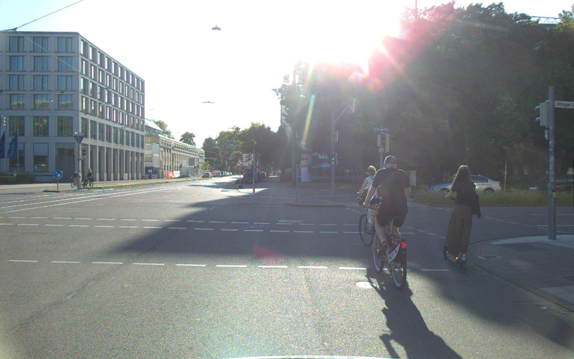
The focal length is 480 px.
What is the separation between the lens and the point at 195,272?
7.56 metres

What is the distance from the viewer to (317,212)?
714 inches

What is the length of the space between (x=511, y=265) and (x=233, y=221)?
8836 millimetres

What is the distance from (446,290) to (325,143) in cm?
3609

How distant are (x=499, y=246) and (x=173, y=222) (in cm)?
886

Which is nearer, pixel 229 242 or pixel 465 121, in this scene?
pixel 229 242

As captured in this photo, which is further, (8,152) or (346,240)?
(8,152)

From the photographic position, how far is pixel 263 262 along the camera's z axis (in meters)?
8.43

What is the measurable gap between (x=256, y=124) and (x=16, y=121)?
38867mm

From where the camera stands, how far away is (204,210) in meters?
18.5

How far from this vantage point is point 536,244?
10593mm

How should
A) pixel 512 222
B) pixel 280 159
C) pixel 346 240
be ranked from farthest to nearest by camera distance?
pixel 280 159
pixel 512 222
pixel 346 240

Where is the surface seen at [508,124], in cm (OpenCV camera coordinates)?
(1647, -376, 3669)

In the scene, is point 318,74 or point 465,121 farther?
point 318,74

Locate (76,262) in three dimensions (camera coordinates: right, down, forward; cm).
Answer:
(-361, 137, 812)

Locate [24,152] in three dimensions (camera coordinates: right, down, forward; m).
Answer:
(-43.00, -3.67, 77.61)

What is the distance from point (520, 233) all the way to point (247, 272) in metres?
8.72

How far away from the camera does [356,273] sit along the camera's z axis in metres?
7.73

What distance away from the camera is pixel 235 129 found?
76.2 meters

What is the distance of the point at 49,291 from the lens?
6.14 meters

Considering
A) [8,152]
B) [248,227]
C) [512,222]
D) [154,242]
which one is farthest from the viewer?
[8,152]

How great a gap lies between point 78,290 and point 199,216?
391 inches

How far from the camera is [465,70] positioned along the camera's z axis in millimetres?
39322
